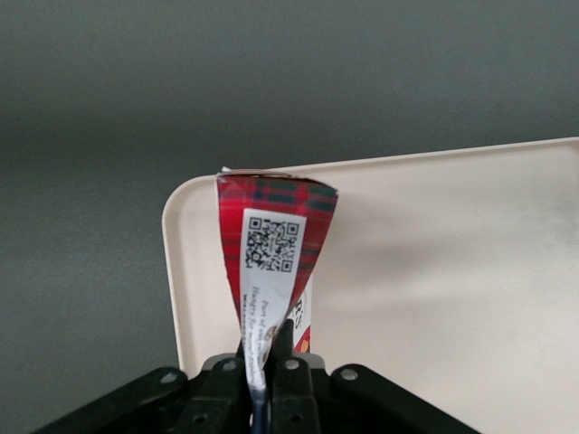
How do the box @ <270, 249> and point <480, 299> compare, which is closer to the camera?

The box @ <270, 249>

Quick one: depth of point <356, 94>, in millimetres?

Approx. 288 mm

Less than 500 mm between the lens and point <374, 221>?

Yes

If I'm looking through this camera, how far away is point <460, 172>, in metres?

Approx. 0.295 m

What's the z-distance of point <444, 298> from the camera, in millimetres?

Approx. 292 mm

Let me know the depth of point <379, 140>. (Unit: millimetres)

Approx. 289 mm

